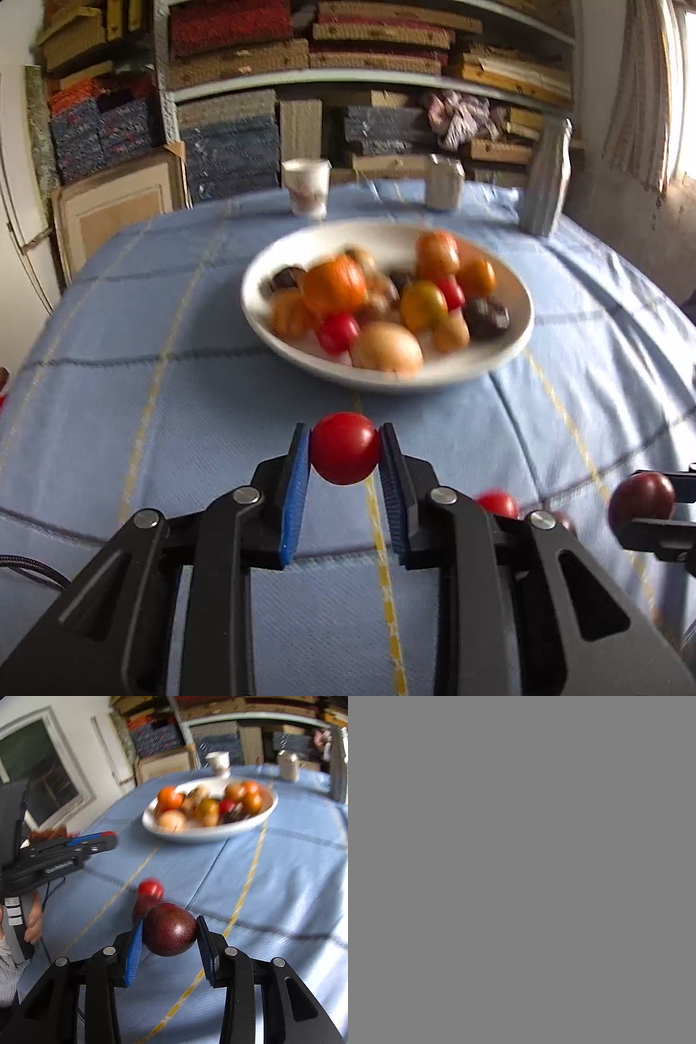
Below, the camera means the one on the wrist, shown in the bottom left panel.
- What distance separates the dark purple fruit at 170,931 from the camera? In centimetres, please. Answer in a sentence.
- The dark purple fruit at 170,931 appears at a camera distance of 9.6 centimeters.
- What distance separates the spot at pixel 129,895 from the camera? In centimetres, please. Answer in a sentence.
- The spot at pixel 129,895 appears at a camera distance of 21.9 centimeters.
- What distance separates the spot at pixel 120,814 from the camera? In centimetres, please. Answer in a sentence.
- The spot at pixel 120,814 appears at a camera distance of 46.8 centimeters.
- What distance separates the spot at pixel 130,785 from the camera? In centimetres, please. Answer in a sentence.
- The spot at pixel 130,785 appears at a camera distance of 150.9 centimeters.
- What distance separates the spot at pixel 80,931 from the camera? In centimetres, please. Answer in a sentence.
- The spot at pixel 80,931 appears at a camera distance of 19.7 centimeters.
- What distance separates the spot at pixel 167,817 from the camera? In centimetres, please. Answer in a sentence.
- The spot at pixel 167,817 appears at a camera distance of 24.7 centimeters.
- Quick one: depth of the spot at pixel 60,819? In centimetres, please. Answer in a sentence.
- From the lens, the spot at pixel 60,819 is about 110.0 centimeters away.
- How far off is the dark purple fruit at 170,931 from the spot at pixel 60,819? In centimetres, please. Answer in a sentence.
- The distance of the spot at pixel 60,819 from the dark purple fruit at 170,931 is about 145.5 centimeters.
